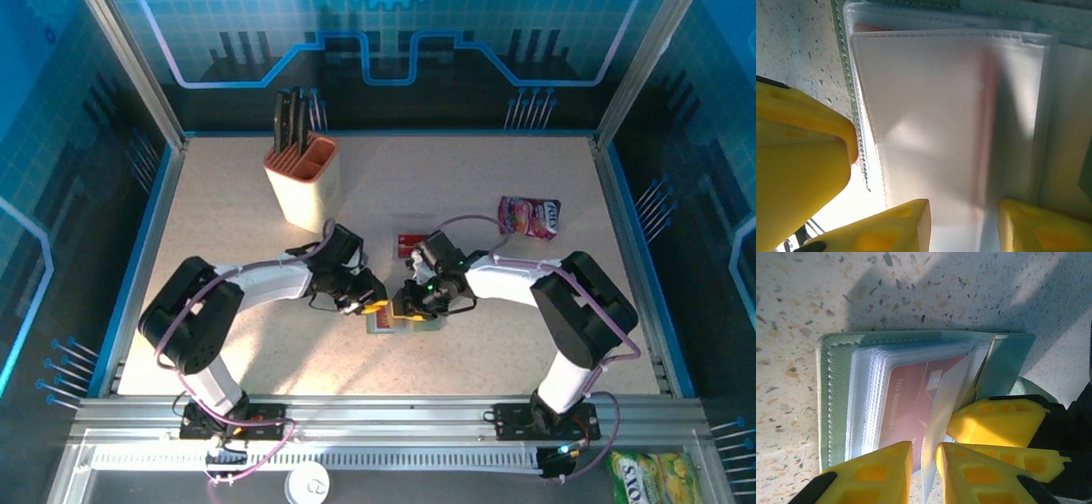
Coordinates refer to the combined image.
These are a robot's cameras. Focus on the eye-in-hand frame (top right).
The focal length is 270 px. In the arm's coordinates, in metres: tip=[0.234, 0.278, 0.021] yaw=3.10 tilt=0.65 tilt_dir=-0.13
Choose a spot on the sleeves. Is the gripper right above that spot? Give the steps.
Sleeves: pixel (946, 115)
Going straight down, the gripper lands at: (966, 210)
Offset right in the picture ≈ -0.005 m
Offset up in the picture ≈ 0.035 m
Picture right, in the arm's axes = (cos(yaw), sin(yaw)) = (cos(3.10), sin(3.10)) = (-0.999, 0.042)
Picture up, in the arm's axes = (-sin(yaw), cos(yaw)) = (-0.042, -0.999)
Move = offset right * picture right + offset up * picture up = -0.005 * (-0.999, 0.042) + 0.035 * (-0.042, -0.999) = (0.004, -0.035) m
Goal = tip + move = (0.234, 0.278) + (0.004, -0.035) = (0.238, 0.243) m
Length of the move = sqrt(0.004^2 + (-0.035)^2) = 0.035 m
Lined up (within 0.02 m)? 0.035 >= 0.02, so no
